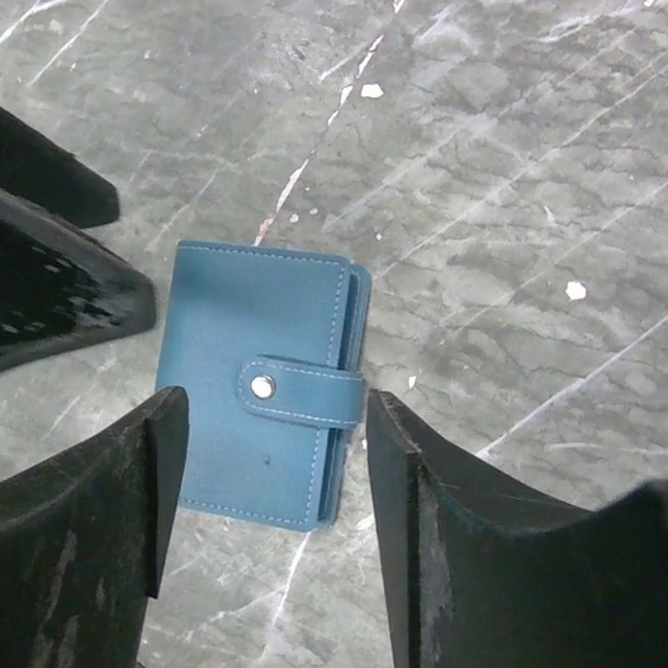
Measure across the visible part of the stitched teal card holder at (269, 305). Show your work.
Actual size ≈ 10.4 cm
Opposite edges: (244, 518), (277, 249)
Size in the image = √((277 - 244)² + (518 - 249)²) = 271 px
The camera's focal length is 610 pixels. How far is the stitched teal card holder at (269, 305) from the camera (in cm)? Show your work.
Depth = focal length × actual size / size in the image = 610 × 10.4 / 271 = 23.4 cm
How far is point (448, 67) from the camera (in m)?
0.239
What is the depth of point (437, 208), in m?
0.236
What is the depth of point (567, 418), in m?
0.220
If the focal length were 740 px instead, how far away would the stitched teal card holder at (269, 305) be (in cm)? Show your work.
Depth = focal length × actual size / size in the image = 740 × 10.4 / 271 = 28.4 cm
